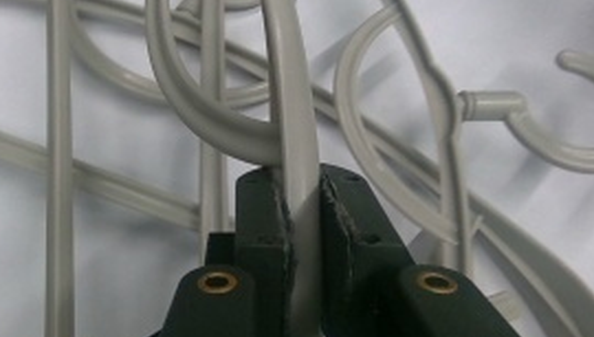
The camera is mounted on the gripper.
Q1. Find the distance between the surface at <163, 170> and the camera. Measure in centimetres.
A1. Its depth is about 20.0 centimeters.

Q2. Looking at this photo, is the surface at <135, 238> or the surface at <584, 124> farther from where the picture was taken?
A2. The surface at <584, 124> is further away.

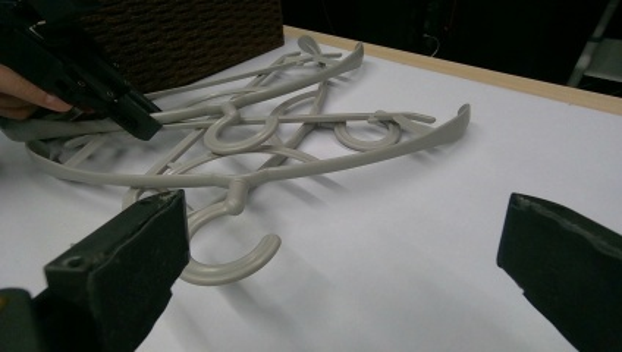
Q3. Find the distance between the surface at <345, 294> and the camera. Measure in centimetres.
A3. Its depth is about 19.1 centimeters.

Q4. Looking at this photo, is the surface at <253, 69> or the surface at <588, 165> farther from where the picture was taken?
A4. The surface at <253, 69> is further away.

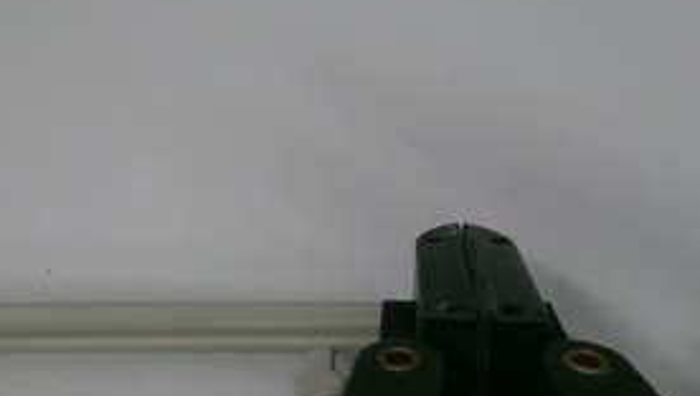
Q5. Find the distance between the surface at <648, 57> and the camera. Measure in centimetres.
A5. Its depth is about 16.2 centimeters.

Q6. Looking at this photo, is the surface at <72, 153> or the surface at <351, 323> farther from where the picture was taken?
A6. The surface at <72, 153> is further away.

